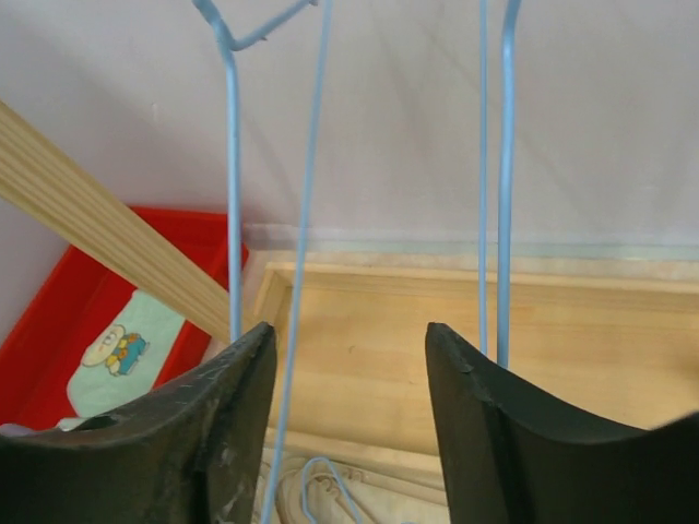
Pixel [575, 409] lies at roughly 3.2 in from the camera.
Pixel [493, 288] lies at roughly 22.9 in from the camera.
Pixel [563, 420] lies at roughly 2.8 in from the camera.
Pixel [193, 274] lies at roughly 18.6 in from the camera.
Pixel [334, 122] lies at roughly 21.8 in from the camera.
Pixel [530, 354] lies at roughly 21.5 in from the camera.
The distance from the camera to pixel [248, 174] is 26.5 in.
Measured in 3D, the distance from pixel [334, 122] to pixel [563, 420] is 20.5 in.
